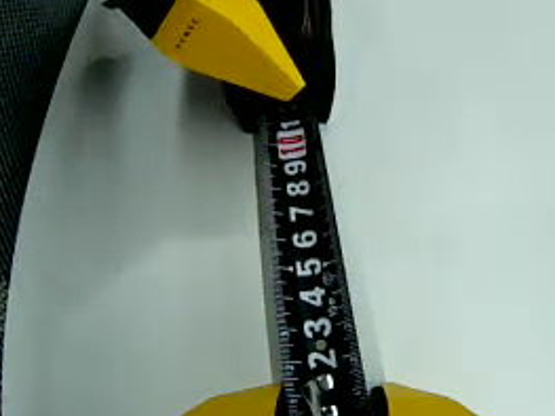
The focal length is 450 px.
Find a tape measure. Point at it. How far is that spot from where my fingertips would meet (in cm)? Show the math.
Where the fingertips would meet: pixel (344, 367), depth ≈ 12.5 cm
Tape measure: pixel (300, 246), depth ≈ 13.2 cm
Forward = object depth - fingertip depth = 13.2 - 12.5 = 0.7 cm
Right of the fingertips ≈ -1.3 cm
Down from the fingertips ≈ -3.7 cm
Straight-line distance = √(forward² + right² + down²) = √(0.7² + (-1.3)² + (-3.7)²) = 4.0 cm
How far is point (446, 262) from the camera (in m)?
0.144
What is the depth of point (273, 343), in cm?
13.2
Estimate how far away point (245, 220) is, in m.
0.157
